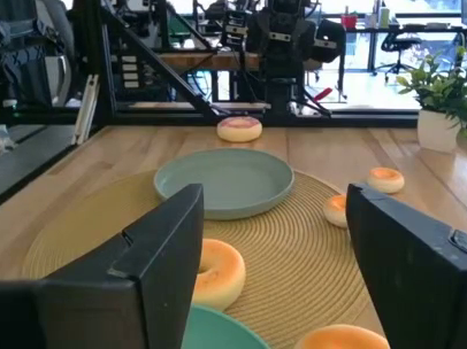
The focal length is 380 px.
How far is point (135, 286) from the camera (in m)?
0.056
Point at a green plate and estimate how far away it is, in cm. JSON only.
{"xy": [215, 332], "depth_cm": 26.8}
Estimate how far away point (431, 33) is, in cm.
422.0
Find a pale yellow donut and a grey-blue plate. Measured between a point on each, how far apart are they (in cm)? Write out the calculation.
Pale yellow donut: at (385, 180), depth ≈ 48.8 cm
Grey-blue plate: at (245, 178), depth ≈ 52.4 cm
Gap in the image plane ≈ 18.3 cm
Depth gap = 52.4 - 48.8 = 3.6 cm
Total distance = sqrt(gap in the image plane^2 + depth gap^2) = sqrt(18.3^2 + 3.6^2) = 18.7 cm
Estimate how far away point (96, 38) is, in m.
0.712
